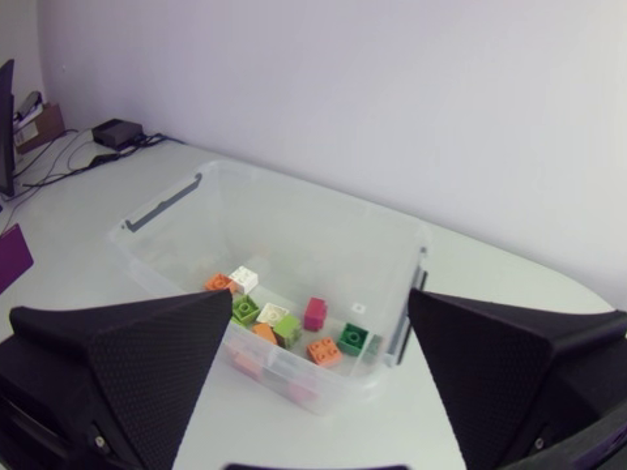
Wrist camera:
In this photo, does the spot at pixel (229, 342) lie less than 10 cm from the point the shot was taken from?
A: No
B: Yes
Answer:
A: No
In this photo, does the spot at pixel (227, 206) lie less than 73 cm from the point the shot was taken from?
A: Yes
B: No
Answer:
A: Yes
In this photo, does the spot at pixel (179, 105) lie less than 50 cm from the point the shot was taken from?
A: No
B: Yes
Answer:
A: No
